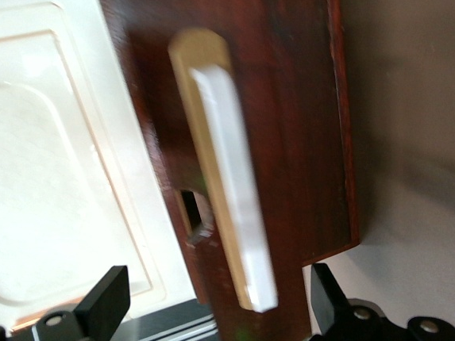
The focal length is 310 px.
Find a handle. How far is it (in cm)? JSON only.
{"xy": [231, 190], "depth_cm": 17.4}
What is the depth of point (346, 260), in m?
0.445
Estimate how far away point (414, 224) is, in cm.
27.7
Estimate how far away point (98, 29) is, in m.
0.249
